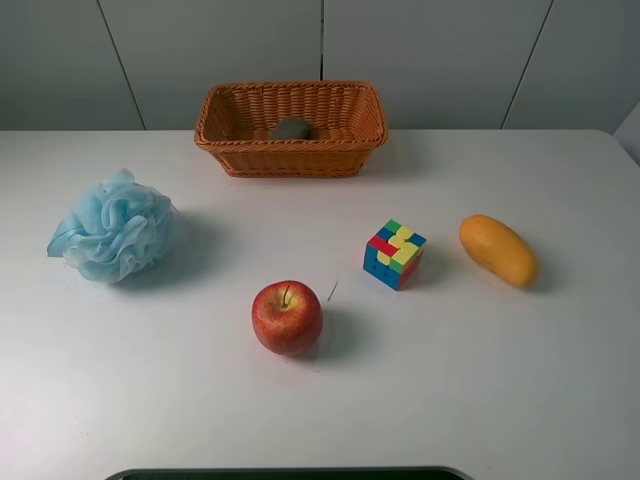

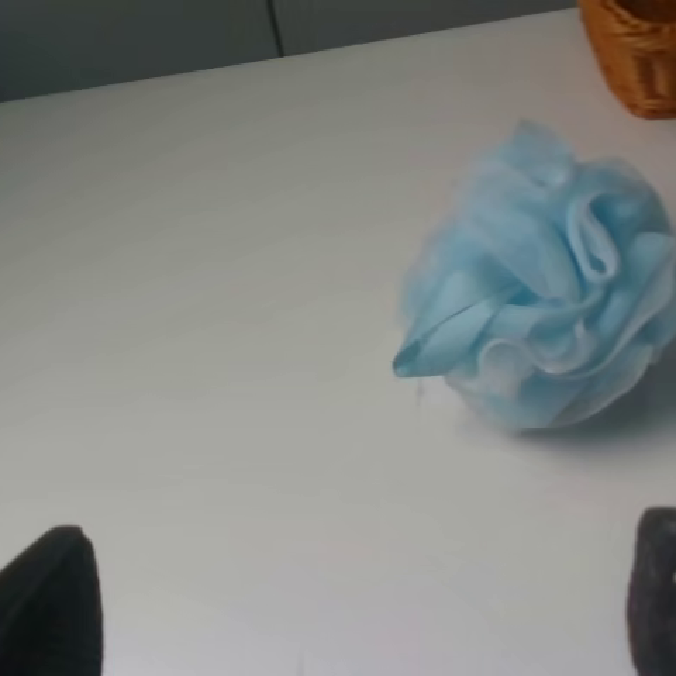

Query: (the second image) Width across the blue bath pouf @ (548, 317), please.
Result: Roughly 0.113 meters.
